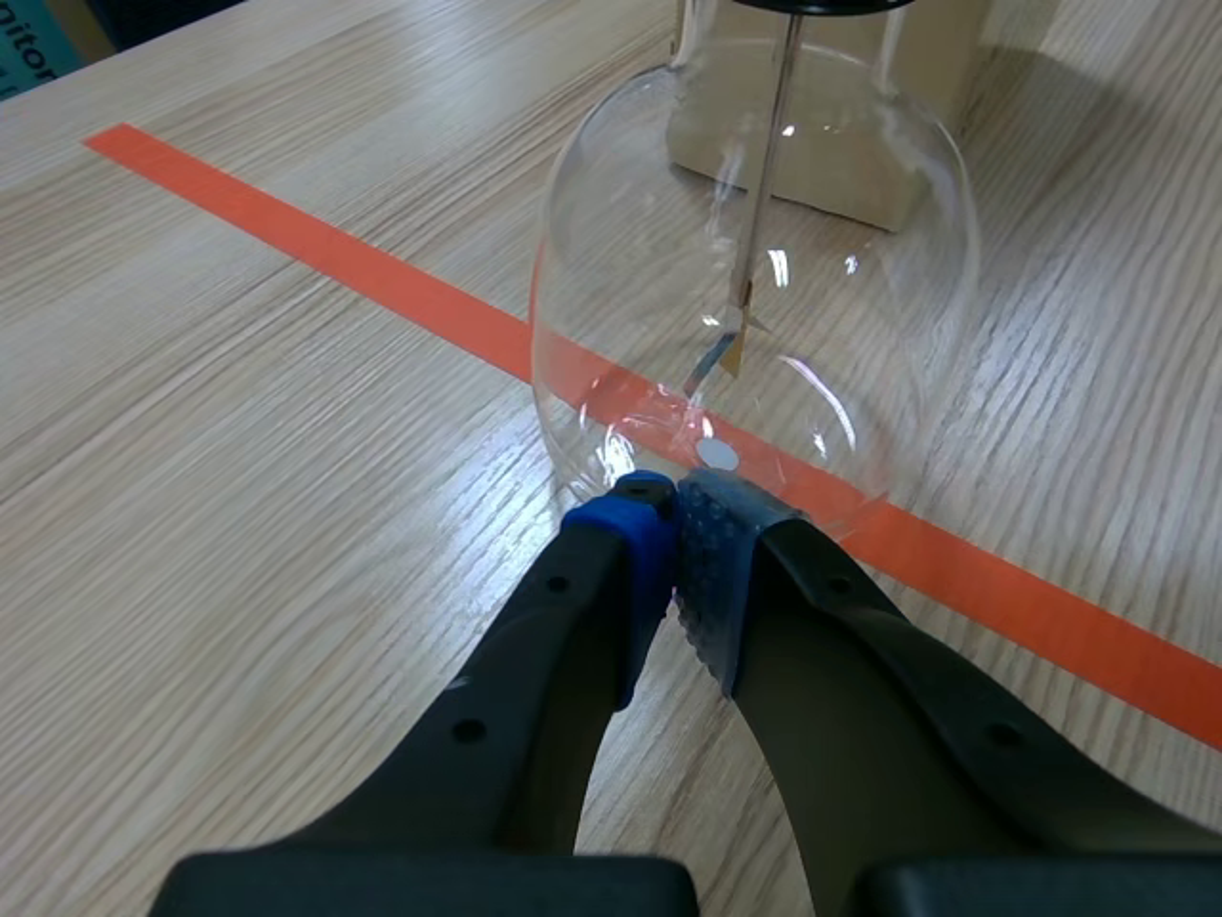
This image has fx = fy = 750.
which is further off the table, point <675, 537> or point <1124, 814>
point <1124, 814>

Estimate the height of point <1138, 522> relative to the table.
approx. 0.0 inches

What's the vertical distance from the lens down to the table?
approx. 6.2 inches

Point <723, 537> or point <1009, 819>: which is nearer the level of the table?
point <723, 537>

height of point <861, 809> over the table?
approx. 2.3 inches

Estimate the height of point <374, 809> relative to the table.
approx. 3.3 inches

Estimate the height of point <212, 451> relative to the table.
approx. 0.0 inches

